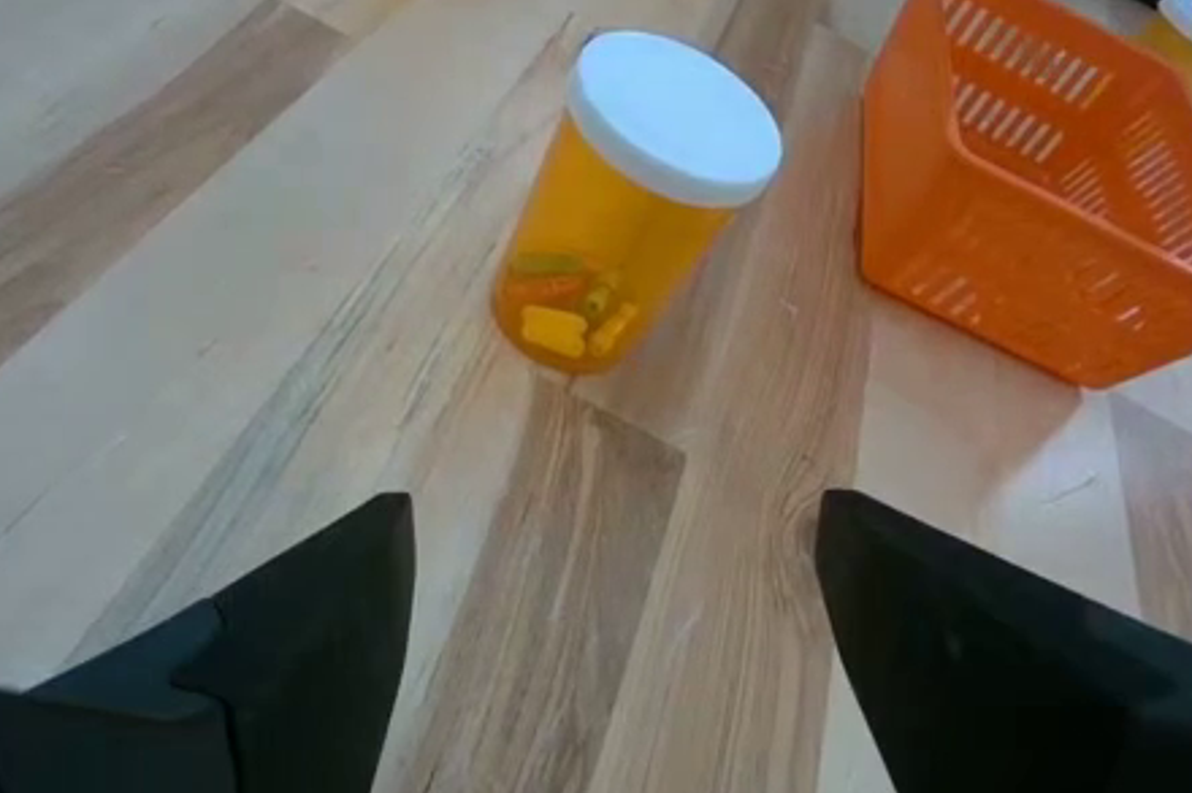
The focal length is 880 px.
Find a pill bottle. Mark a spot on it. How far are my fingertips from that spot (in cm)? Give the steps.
Where the fingertips would meet: at (627, 533), depth ≈ 11.0 cm
Pill bottle: at (662, 158), depth ≈ 16.0 cm
Forward = object depth - fingertip depth = 16.0 - 11.0 = 5.0 cm
Right of the fingertips ≈ 1.1 cm
Down from the fingertips ≈ -6.0 cm
Straight-line distance = √(forward² + right² + down²) = √(5.0² + 1.1² + (-6.0)²) = 7.9 cm
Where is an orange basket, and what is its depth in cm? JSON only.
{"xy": [1060, 225], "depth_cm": 23.5}
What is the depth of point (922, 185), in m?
0.24
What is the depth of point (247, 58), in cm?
23.9
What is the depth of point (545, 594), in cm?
17.6
